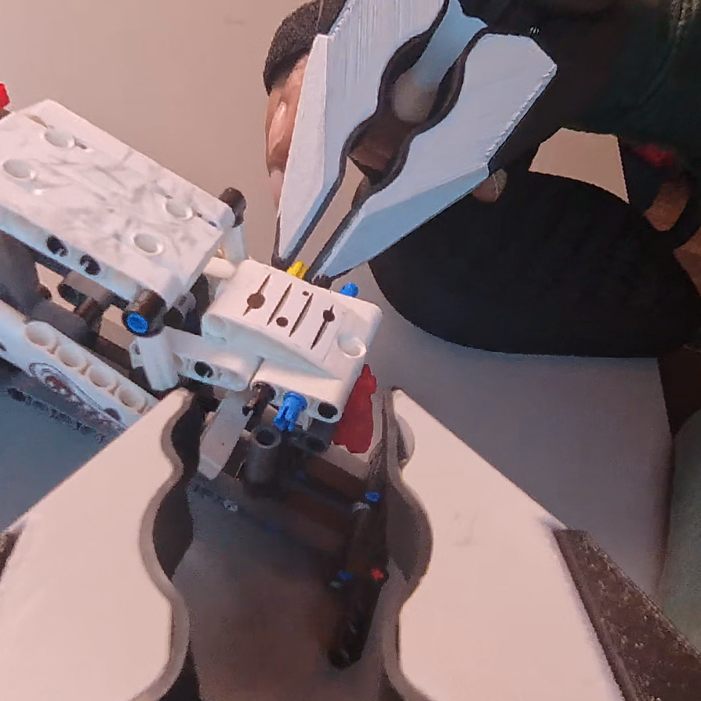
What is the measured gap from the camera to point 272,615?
17.8 centimetres

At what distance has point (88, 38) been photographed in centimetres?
37.4

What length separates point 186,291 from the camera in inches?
5.85

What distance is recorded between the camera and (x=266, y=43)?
442mm

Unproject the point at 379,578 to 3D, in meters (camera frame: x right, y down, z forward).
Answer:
(0.009, 0.072, 0.184)

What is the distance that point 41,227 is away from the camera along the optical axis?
5.50 inches

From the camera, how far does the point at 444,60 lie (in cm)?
23.6

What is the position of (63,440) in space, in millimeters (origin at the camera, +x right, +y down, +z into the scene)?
(-94, 32, 197)

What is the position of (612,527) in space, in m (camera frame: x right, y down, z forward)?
(0.102, 0.073, 0.247)

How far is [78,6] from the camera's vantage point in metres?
0.395

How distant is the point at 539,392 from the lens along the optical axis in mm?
290

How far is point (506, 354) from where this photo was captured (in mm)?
301
